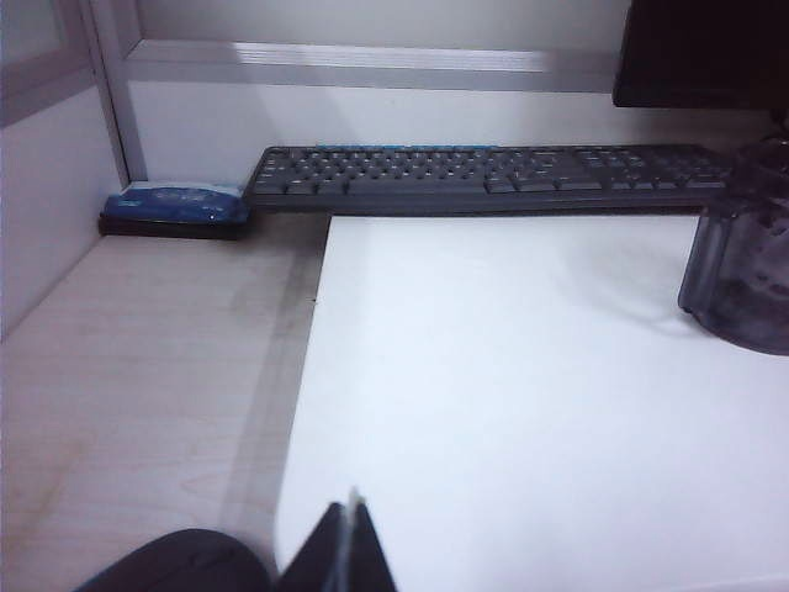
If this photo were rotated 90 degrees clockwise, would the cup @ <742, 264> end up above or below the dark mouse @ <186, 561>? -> Below
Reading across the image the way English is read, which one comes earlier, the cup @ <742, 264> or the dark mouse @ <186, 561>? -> The dark mouse
